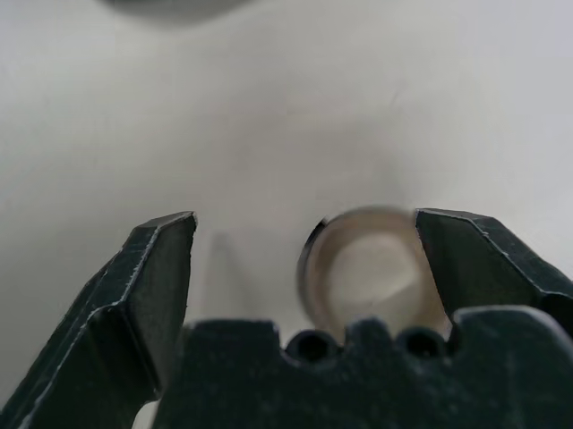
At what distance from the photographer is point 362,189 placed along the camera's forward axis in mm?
128

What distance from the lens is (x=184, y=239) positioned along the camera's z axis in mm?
93

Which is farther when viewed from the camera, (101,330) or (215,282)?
(215,282)

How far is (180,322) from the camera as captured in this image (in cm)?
8.0

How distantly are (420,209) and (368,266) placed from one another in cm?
2.7

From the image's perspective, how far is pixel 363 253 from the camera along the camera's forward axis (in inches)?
4.75

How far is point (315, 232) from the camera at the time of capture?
0.12 m

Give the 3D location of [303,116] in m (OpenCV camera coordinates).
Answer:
(0.008, -0.036, 0.134)

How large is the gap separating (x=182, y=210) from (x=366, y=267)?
0.215ft

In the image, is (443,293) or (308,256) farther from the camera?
(308,256)

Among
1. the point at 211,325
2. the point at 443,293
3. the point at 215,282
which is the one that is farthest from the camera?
the point at 215,282

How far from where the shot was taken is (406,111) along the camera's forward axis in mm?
141

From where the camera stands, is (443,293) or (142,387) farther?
(443,293)

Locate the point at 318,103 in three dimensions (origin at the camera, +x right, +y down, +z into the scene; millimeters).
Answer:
(14, -42, 137)

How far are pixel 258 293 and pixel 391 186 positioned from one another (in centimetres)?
6.1

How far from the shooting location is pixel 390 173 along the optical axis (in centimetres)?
13.1

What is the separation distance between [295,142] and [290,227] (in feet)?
0.11

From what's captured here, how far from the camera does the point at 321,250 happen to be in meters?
0.12

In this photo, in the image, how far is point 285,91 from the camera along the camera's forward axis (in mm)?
137

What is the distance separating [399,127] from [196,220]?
0.280 feet

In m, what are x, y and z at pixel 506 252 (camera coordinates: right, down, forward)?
(0.042, 0.008, 0.066)

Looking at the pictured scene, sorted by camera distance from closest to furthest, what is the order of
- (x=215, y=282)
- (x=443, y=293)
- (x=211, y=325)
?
(x=211, y=325), (x=443, y=293), (x=215, y=282)
